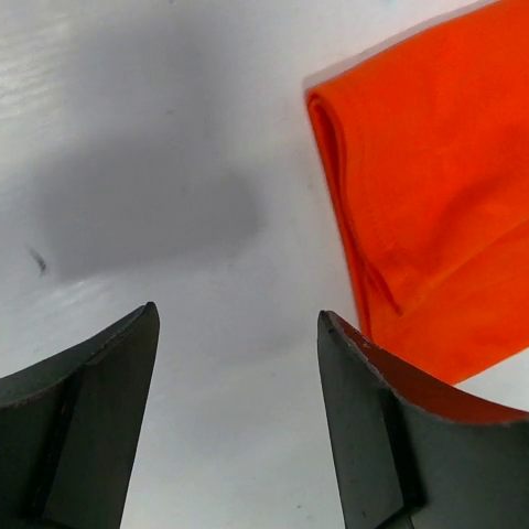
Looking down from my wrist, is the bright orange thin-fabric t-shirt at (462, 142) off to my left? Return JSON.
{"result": false}
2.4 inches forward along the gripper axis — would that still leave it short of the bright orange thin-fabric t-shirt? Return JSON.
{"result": true}
